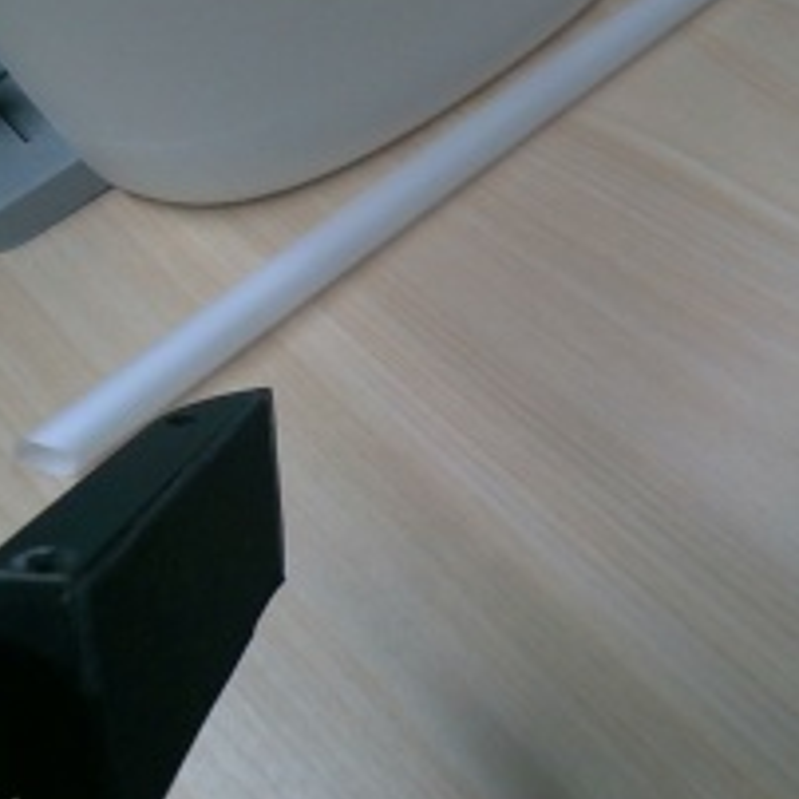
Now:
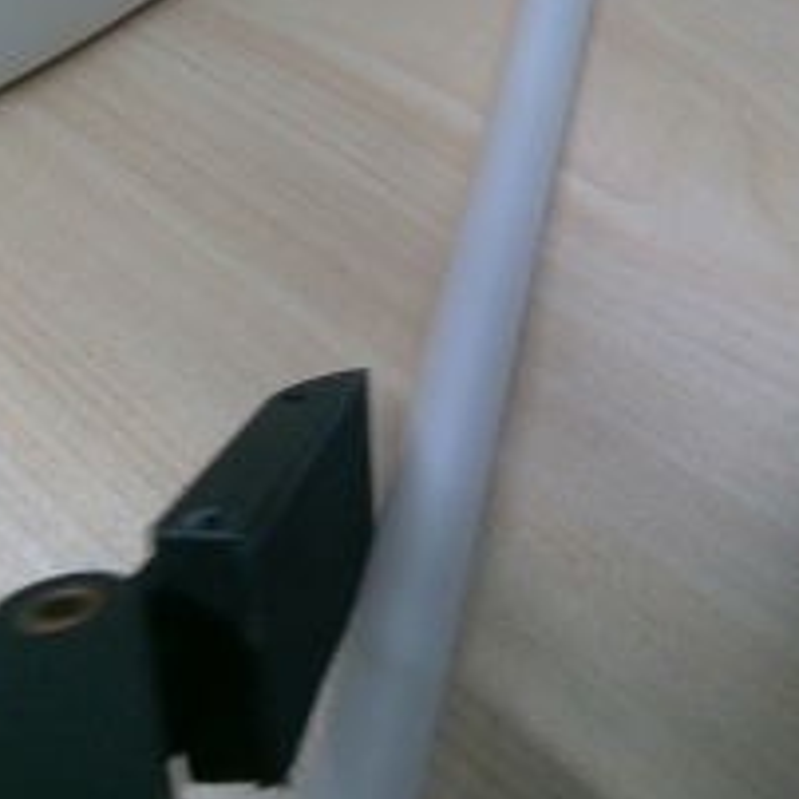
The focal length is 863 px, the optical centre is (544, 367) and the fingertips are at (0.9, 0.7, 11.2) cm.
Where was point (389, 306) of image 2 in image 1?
[648, 291]
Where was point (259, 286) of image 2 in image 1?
[558, 278]
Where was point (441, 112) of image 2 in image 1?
[682, 166]
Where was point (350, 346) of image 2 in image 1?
[623, 315]
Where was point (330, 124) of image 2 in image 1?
[603, 174]
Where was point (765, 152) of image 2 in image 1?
out of view
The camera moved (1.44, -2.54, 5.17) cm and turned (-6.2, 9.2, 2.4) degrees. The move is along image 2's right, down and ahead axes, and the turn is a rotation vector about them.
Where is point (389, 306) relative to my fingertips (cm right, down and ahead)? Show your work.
Match in image 1: (648, 291)
Lens distortion: small
Without the rotation = (648, 291) rotated by (6.2, -9.2, -2.4) degrees = (504, 195)
Parallax in x = 504 - 389 = 115 px
Pixels from centre = 504 - 544 = -40 px
Depth = (focal length * move right - pixels from centre * move ahead) / parallax = (863 * 1.44 - (-40) * 5.17) / 115 = (1242.72 - (-206.8)) / 115 = 1449.52 / 115 = 12.6 cm
Right of the camera = (x - centre x) * depth / focal length = (389 - 544) * 12.6 / 863 = -2.3 cm
Down from the camera = (y - centre y) * depth / focal length = (306 - 367) * 12.6 / 863 = -0.9 cm
From the fingertips = (right, down, depth) - fingertips = (-2.3, -0.9, 12.6) - (0.9, 0.7, 11.2) = (-3.2, -1.6, 1.4) cm
Would closing now pinch that exact spot? no
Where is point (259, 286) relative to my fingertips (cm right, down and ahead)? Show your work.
Match in image 1: (558, 278)
Lens distortion: small
Without the rotation = (558, 278) rotated by (6.2, -9.2, -2.4) degrees = (412, 183)
Parallax in x = 412 - 259 = 153 px
Pixels from centre = 412 - 544 = -132 px
Depth = (focal length * move right - pixels from centre * move ahead) / parallax = (863 * 1.44 - (-132) * 5.17) / 153 = (1242.72 - (-682.44)) / 153 = 1925.16 / 153 = 12.6 cm
Right of the camera = (x - centre x) * depth / focal length = (259 - 544) * 12.6 / 863 = -4.2 cm
Down from the camera = (y - centre y) * depth / focal length = (286 - 367) * 12.6 / 863 = -1.2 cm
From the fingertips = (right, down, depth) - fingertips = (-4.2, -1.2, 12.6) - (0.9, 0.7, 11.2) = (-5.1, -1.9, 1.4) cm
Would closing now pinch that exact spot? no
